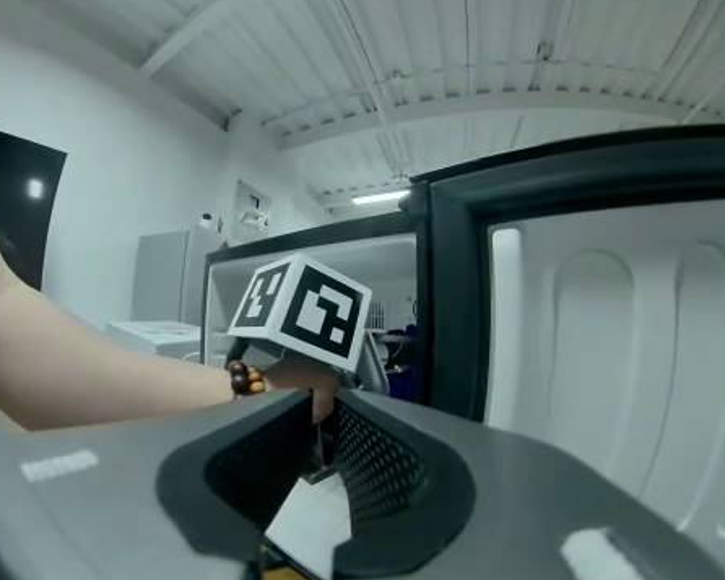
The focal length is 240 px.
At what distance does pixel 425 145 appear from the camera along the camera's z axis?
8.240 ft

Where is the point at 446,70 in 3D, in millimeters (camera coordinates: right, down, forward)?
(717, -1661, 1478)

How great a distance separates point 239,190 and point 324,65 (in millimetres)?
1256

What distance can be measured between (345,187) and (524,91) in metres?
2.63

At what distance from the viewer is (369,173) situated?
3135 mm

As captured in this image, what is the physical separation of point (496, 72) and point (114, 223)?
9.569 feet

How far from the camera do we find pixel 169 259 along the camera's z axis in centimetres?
108.8

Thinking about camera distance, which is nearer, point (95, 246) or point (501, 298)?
point (501, 298)

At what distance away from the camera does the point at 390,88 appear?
169.9 centimetres

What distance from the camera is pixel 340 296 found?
0.17m

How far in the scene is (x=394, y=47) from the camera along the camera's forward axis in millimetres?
1286

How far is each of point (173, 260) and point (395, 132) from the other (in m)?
2.31

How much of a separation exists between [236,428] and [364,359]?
11.9 cm

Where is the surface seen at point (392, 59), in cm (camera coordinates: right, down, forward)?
(28.9, -167.8, 139.0)

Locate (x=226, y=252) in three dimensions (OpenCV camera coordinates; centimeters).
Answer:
(-21.4, -5.8, 34.9)

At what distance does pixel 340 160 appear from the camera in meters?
2.79

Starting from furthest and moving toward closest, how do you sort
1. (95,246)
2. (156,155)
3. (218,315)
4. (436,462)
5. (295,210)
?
(295,210) > (156,155) > (95,246) > (218,315) > (436,462)

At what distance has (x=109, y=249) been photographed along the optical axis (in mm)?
980

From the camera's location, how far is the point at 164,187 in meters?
1.29

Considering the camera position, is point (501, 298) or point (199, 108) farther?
point (199, 108)

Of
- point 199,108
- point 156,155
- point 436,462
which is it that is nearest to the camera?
point 436,462

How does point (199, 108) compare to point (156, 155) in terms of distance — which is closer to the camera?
point (156, 155)

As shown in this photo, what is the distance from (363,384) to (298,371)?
46mm
